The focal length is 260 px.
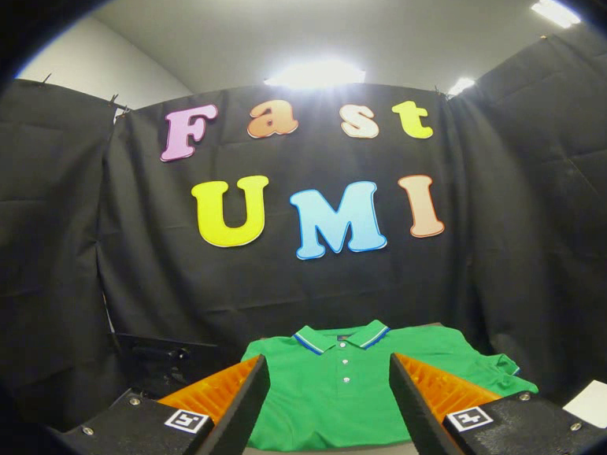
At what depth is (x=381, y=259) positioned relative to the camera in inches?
37.24

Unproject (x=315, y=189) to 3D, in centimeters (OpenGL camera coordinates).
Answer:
(4.5, 17.5, -101.8)

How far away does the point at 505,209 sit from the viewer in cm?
76.0

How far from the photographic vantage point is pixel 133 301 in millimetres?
847

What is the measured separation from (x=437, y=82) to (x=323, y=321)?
3.260m

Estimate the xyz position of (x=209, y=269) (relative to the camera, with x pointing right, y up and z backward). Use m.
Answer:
(-0.375, -0.181, -0.956)

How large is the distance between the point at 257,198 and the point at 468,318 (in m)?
1.055

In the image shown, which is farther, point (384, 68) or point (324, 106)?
point (384, 68)

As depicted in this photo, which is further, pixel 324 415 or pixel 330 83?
pixel 330 83

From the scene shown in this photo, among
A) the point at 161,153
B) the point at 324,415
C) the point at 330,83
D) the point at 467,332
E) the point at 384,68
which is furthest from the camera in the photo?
the point at 384,68

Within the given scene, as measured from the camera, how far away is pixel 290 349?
408mm

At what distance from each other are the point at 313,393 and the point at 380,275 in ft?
2.424

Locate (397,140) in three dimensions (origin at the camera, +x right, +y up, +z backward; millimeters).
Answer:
(402, 451, -1028)

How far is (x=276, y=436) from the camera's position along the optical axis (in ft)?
0.579

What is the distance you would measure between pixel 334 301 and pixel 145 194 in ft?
3.115

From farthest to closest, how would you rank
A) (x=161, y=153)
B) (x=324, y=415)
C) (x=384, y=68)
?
(x=384, y=68) > (x=161, y=153) > (x=324, y=415)

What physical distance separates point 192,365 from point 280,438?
36.3 cm

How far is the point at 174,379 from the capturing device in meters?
0.455

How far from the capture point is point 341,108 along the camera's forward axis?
1.096 metres

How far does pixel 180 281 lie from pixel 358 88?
4.330ft

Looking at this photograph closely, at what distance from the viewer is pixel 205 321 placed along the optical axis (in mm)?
908

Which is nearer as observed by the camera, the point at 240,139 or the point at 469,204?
the point at 469,204

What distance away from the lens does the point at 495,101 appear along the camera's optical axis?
72.1 cm
